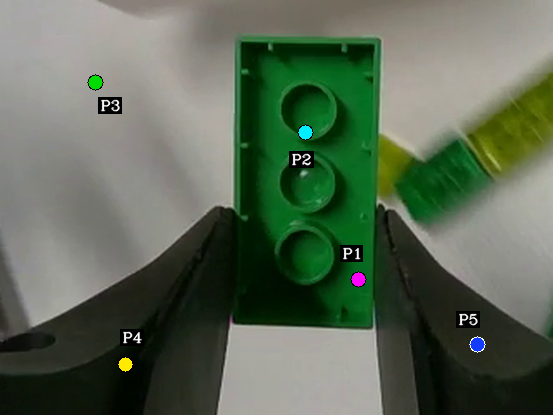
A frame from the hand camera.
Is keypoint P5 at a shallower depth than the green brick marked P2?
yes
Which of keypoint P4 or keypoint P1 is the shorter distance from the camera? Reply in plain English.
That's keypoint P4.
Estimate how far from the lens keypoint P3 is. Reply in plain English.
Around 22.5 inches.
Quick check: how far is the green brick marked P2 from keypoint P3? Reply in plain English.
Around 18.4 inches, point to point.
